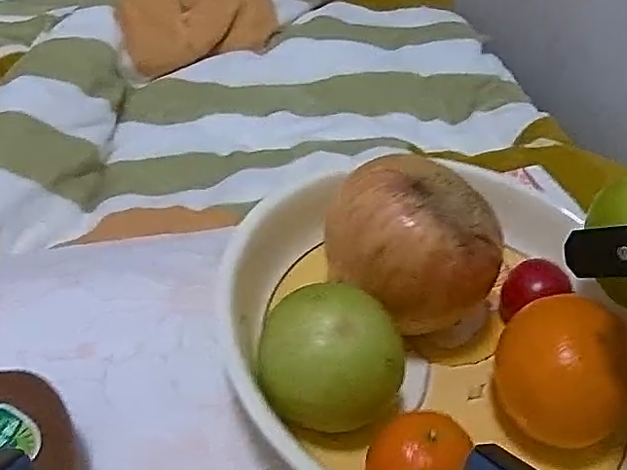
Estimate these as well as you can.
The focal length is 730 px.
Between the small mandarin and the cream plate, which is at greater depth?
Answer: the cream plate
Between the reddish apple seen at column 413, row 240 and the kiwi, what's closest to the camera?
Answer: the kiwi
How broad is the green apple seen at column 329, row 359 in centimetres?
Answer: 5 centimetres
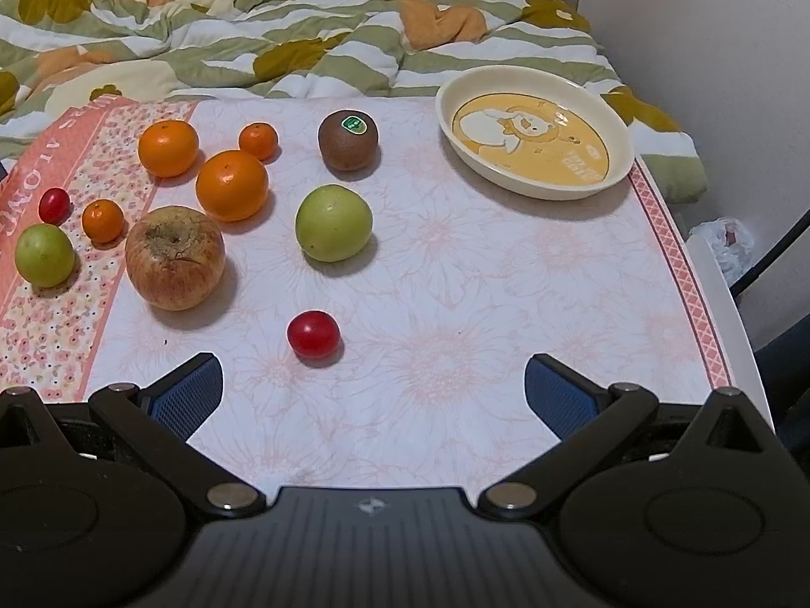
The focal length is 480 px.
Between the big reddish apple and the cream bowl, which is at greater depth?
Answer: the cream bowl
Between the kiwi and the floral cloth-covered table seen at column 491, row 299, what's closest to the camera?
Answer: the floral cloth-covered table
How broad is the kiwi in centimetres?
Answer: 5 centimetres
